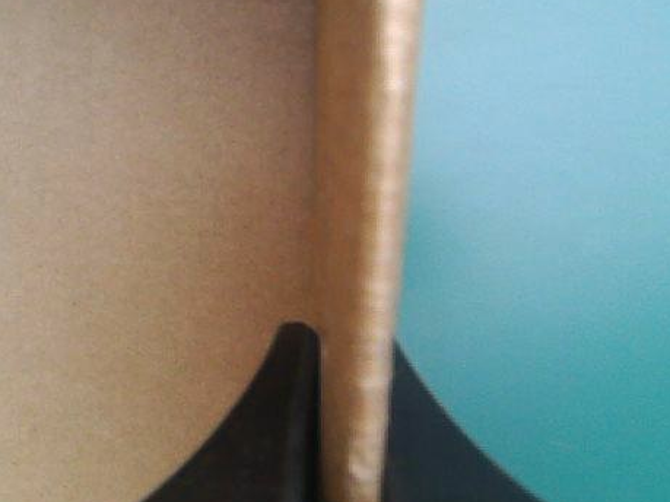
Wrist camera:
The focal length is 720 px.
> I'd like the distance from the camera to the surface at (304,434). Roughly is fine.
0.09 m
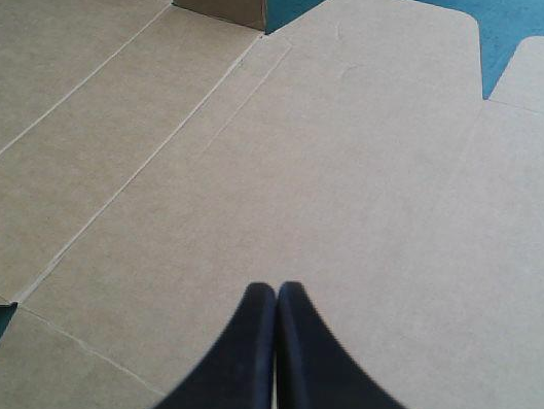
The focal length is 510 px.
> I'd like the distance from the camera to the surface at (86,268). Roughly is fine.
0.30 m
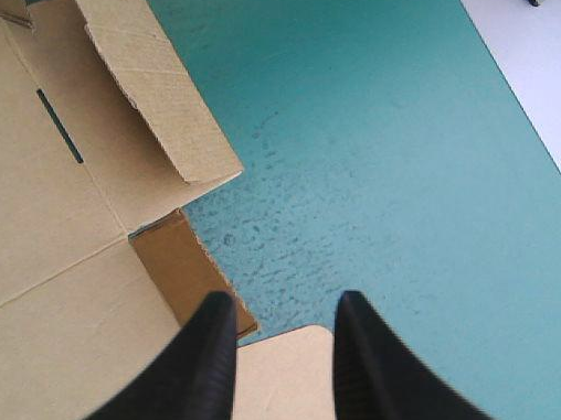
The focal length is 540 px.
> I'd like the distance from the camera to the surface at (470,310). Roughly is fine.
0.48 m
